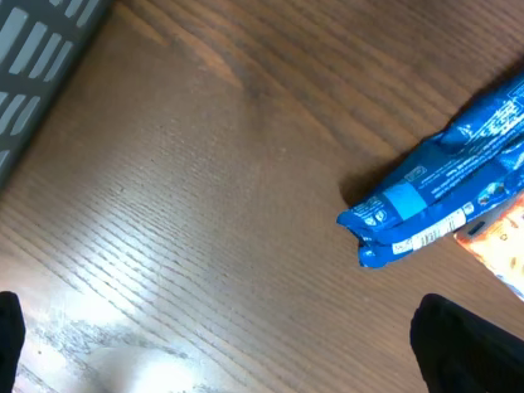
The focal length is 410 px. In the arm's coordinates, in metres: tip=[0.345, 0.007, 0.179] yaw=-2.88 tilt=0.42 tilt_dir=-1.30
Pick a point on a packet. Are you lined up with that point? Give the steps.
Packet: at (479, 160)
Going straight down, the gripper lands at: (213, 210)
Gap right in the picture ≈ 0.166 m
Gap up in the picture ≈ 0.036 m
Picture right, in the arm's axes = (cos(yaw), sin(yaw)) = (cos(-2.88), sin(-2.88)) = (-0.966, -0.259)
Picture up, in the arm's axes = (-sin(yaw), cos(yaw)) = (0.259, -0.966)
Move = gap right × picture right + gap up × picture up = 0.166 × (-0.966, -0.259) + 0.036 × (0.259, -0.966) = (-0.151, -0.078) m
Target = tip + move = (0.345, 0.007) + (-0.151, -0.078) = (0.194, -0.071) m
Distance to move = √((-0.151)² + (-0.078)²) = 0.170 m
Lined up (within 0.02 m)? 0.170 ≥ 0.02, so no
